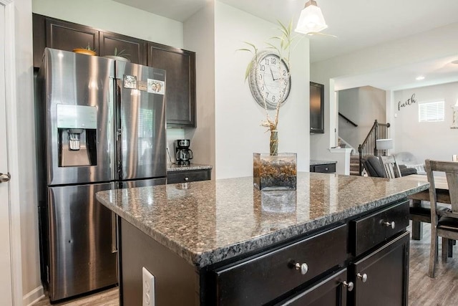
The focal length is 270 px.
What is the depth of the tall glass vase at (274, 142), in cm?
125.7
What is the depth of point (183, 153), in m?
3.22
